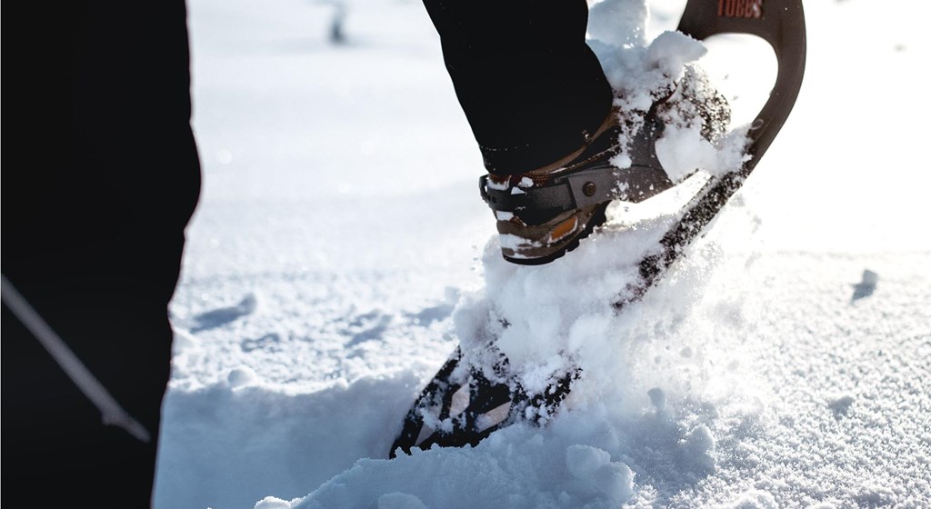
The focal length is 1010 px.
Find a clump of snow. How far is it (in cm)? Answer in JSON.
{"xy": [600, 472], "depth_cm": 91.5}
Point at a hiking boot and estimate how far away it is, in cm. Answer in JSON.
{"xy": [592, 176], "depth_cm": 107.9}
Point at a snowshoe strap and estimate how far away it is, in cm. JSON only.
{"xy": [590, 182], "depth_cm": 107.9}
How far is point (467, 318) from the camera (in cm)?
115.1
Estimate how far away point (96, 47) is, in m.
0.76
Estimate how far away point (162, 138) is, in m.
0.79
